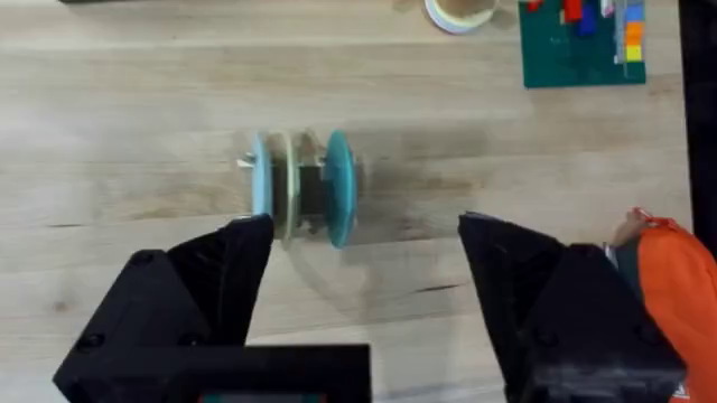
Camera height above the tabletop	18.3 in
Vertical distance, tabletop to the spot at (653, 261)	1.8 in
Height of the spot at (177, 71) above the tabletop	0.0 in
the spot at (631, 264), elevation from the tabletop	0.9 in
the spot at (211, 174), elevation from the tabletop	0.0 in
